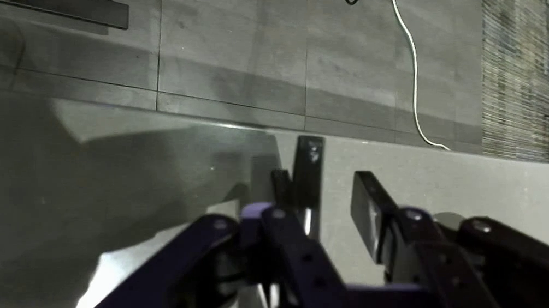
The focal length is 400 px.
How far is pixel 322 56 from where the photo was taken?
1599 millimetres

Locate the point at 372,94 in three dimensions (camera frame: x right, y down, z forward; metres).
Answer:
(0.436, -0.267, 1.823)

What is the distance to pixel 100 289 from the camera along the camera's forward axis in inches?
5.57

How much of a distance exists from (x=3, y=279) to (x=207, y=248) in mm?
71

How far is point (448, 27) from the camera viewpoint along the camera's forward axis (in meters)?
2.399

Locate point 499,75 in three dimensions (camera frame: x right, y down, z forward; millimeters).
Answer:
(1580, -554, 2916)

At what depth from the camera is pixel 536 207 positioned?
1.430 feet

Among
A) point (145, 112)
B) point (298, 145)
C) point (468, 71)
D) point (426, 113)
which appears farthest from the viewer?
point (468, 71)

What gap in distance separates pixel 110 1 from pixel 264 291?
1.051 m

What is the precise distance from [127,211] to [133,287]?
0.209 feet

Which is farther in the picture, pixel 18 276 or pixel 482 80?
pixel 482 80

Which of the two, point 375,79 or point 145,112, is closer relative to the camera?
point 145,112

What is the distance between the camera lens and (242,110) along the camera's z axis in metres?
1.319

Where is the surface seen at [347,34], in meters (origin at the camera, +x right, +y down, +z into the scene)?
(0.308, -0.509, 1.719)

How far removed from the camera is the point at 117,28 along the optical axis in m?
1.018

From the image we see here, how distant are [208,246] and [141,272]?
1.9 cm

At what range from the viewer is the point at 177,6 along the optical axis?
1.167 meters

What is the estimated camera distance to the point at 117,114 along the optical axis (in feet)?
0.483

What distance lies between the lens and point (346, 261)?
23.1cm

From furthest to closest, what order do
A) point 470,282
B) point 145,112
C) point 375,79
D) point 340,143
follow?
point 375,79
point 340,143
point 145,112
point 470,282

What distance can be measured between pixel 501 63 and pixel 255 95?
2.359 metres

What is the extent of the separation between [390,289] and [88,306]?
10.4cm
